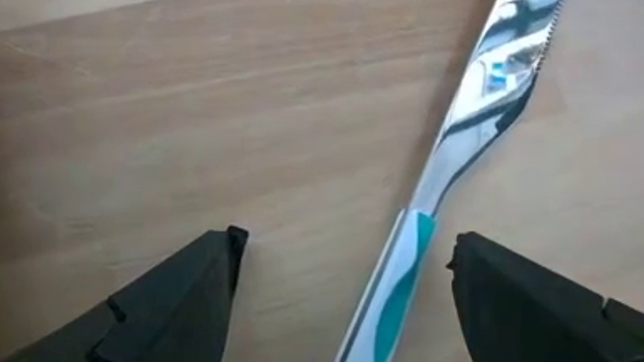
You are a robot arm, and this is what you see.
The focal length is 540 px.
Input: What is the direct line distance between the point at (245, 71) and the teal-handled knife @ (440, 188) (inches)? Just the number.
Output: 1.7
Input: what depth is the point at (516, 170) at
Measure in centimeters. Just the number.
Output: 10.9
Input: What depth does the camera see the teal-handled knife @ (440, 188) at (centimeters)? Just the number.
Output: 10.4
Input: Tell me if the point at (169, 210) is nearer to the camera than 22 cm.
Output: yes
